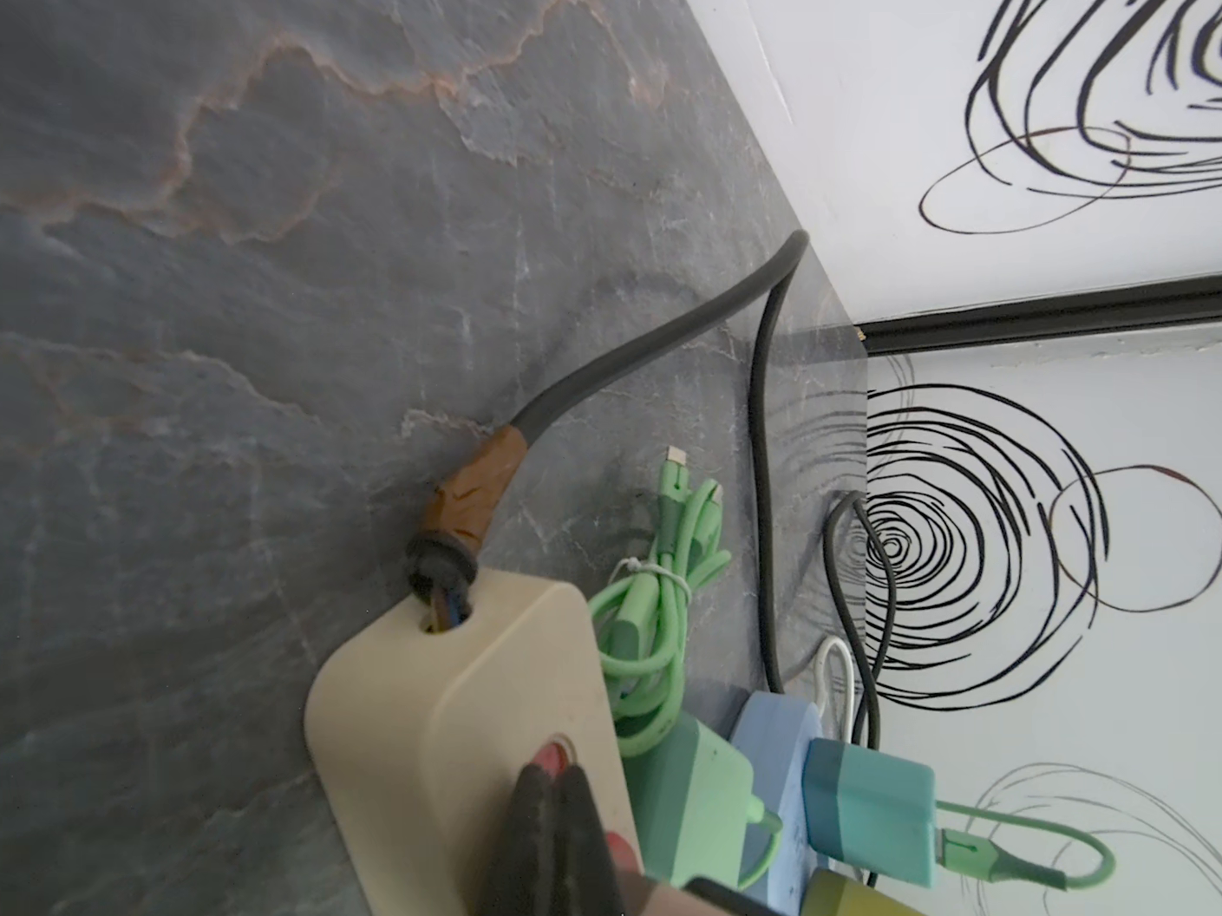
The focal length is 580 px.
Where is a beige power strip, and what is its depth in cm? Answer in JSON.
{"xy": [433, 715], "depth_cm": 8.3}
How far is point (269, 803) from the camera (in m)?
0.092
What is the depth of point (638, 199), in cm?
19.6
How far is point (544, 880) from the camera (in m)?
0.070
